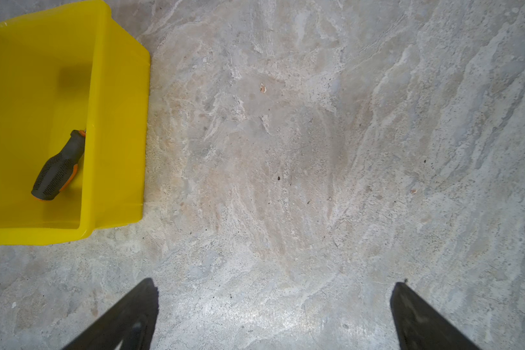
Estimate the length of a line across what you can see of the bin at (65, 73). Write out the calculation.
Real span ≈ 24.4 cm
Opposite edges: (65, 4), (65, 241)
Span in pixels = 241 − 4 = 237 px
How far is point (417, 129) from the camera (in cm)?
22.7
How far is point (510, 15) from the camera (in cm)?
22.3
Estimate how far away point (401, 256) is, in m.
0.21
